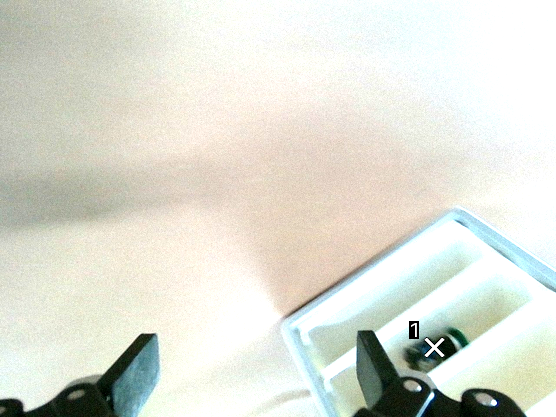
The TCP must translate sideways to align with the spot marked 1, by 21.1 centimetres right.
